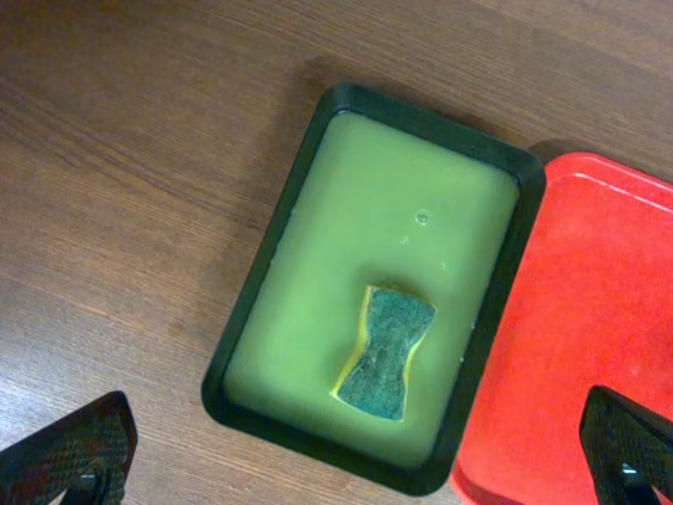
Where in the image do you see a dark green tray, and how far from the camera (in m)?
Answer:
(262, 366), 0.356 m
Point to the green-and-yellow sponge, then give the depth in m.
Answer:
(387, 355), 0.349 m
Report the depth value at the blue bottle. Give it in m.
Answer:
The camera can't see the blue bottle from here.
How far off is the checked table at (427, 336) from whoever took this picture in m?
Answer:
No checked table in view, so I can't say.
